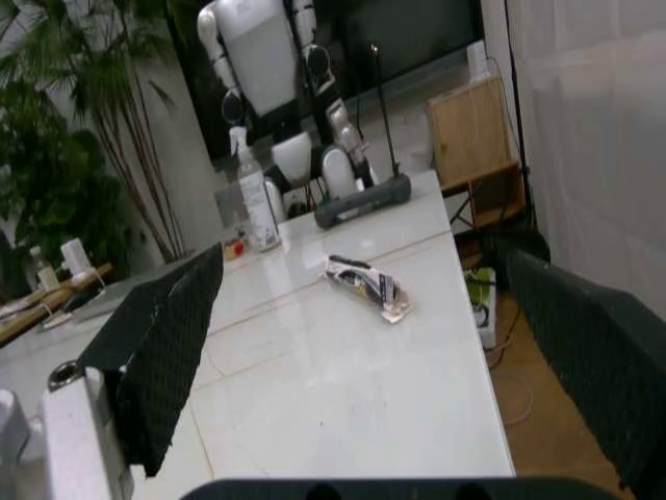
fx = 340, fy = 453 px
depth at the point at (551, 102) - 1.333 metres.
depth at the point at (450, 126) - 2.047 metres.
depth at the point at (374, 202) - 0.735 metres.
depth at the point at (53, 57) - 2.069 metres.
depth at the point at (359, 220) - 0.735 metres.
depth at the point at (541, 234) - 1.736 metres.
